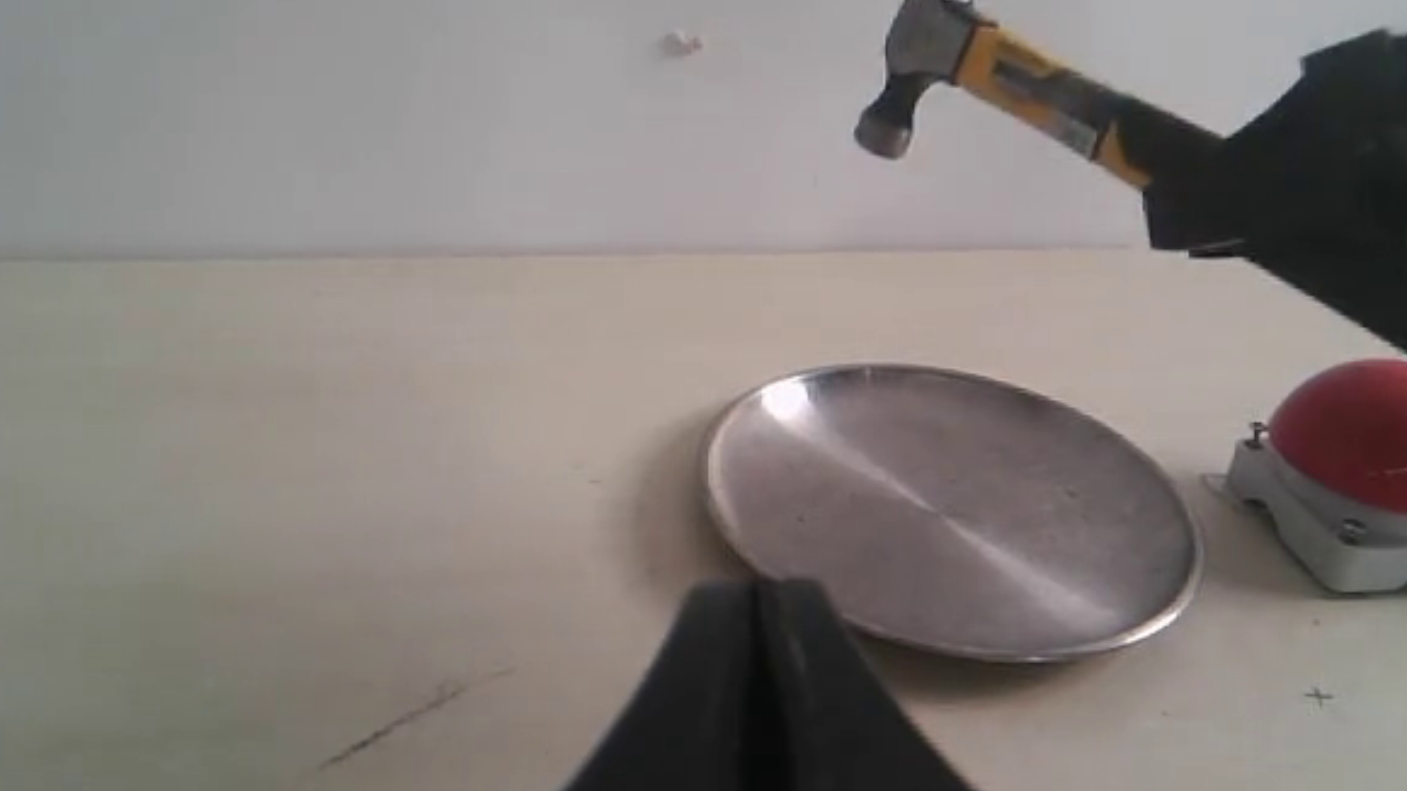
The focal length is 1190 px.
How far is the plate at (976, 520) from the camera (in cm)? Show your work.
Physical size ≈ 19.6 cm
Edge pixels: (704, 450), (1196, 573)
Apparent size = √((1196 - 704)² + (573 - 450)²) = 507 px
Depth = focal length × physical size / apparent size = 1190 × 19.6 / 507 = 46.0 cm
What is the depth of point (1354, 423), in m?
0.48
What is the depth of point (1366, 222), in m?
0.30
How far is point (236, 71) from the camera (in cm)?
61.6
